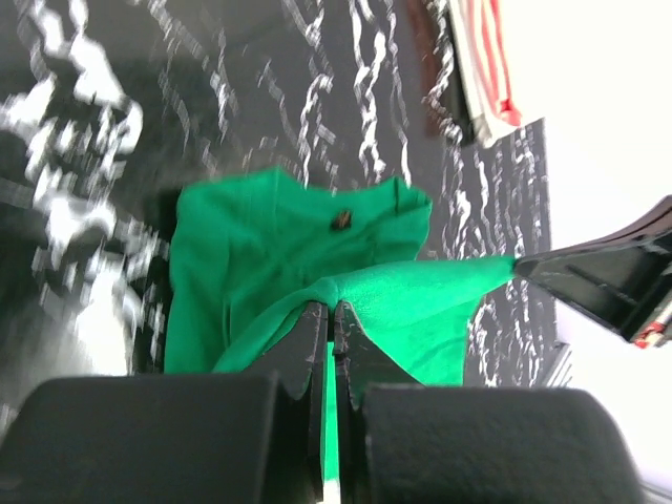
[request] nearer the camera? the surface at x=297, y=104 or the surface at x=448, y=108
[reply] The surface at x=297, y=104
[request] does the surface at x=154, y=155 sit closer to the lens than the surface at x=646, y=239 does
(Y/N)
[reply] Y
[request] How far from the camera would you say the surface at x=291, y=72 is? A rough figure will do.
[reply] About 270 millimeters
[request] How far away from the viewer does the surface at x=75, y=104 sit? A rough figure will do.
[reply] About 186 millimeters
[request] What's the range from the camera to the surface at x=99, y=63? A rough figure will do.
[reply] About 192 millimeters
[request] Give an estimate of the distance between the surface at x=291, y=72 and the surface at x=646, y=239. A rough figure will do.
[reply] About 256 millimeters
